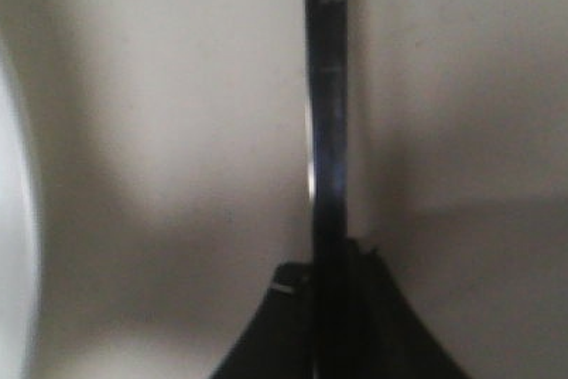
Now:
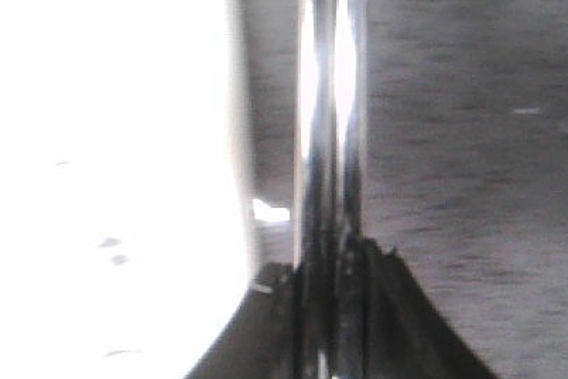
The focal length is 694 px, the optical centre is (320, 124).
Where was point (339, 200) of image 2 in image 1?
moved
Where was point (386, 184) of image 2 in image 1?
out of view
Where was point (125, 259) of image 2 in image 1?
out of view
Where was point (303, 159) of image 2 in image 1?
moved
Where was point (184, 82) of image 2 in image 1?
out of view
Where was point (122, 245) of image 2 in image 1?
out of view
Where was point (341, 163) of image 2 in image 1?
moved
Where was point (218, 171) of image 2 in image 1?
out of view
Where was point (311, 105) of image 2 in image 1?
moved
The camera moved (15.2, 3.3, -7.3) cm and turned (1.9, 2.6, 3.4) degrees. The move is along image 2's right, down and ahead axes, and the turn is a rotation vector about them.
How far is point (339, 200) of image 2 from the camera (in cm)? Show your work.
Same point in image 1: it moved, so can't triangulate
Estimated depth ≈ 10.7 cm
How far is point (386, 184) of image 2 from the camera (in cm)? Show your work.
Same point in image 1: out of view, so can't triangulate
Estimated depth ≈ 20.3 cm
